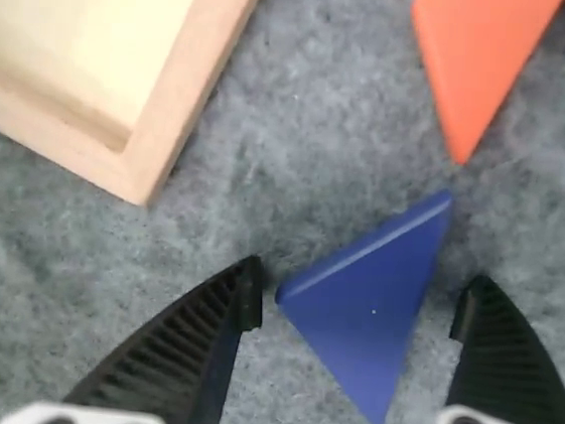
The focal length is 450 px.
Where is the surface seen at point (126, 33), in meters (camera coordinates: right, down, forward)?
(-0.035, -0.039, 0.101)

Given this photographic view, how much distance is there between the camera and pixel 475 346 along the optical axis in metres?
0.09

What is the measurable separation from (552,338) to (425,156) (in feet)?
0.19

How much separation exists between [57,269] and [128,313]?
2.2 cm

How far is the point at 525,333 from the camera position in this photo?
0.09 m

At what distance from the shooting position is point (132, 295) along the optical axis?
4.92 inches

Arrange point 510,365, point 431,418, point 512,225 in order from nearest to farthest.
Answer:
point 510,365, point 512,225, point 431,418

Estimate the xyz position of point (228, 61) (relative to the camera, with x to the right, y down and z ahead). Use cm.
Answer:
(-1.2, -3.4, 10.2)

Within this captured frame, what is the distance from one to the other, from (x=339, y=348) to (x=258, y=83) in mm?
68

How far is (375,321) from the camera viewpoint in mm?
111

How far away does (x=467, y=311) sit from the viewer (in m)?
0.10

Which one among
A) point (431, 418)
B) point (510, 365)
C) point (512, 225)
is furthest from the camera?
point (431, 418)

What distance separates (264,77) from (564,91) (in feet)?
0.21

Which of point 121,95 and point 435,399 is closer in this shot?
point 121,95

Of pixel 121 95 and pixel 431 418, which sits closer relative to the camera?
pixel 121 95

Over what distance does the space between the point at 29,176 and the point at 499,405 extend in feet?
0.38

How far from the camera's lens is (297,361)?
5.00 inches

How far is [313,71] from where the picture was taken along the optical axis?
0.10m

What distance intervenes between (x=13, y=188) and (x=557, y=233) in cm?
13.5

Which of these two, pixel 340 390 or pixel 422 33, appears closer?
pixel 422 33

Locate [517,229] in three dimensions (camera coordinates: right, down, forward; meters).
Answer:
(0.056, 0.004, 0.108)

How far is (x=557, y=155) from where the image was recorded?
0.332 ft

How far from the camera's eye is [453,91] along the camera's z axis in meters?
0.09
